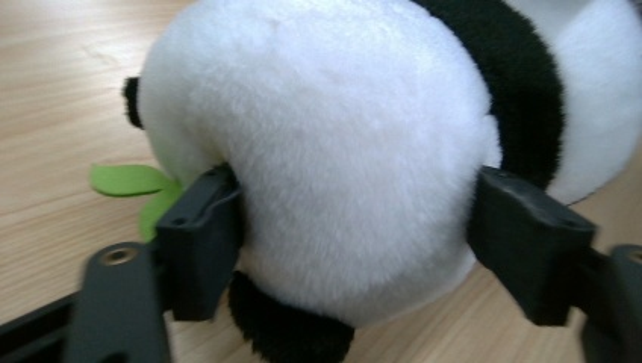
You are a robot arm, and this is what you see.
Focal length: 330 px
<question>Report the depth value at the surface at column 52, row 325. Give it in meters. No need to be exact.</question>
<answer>about 0.06 meters</answer>
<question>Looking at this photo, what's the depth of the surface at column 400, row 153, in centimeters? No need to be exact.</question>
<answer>about 8 centimeters</answer>
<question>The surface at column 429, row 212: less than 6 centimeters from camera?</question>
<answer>no</answer>
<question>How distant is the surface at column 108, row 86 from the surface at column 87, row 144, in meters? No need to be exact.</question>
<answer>about 0.05 meters</answer>
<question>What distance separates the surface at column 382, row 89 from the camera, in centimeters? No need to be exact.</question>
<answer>about 8 centimeters</answer>
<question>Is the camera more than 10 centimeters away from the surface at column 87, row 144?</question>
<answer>yes</answer>
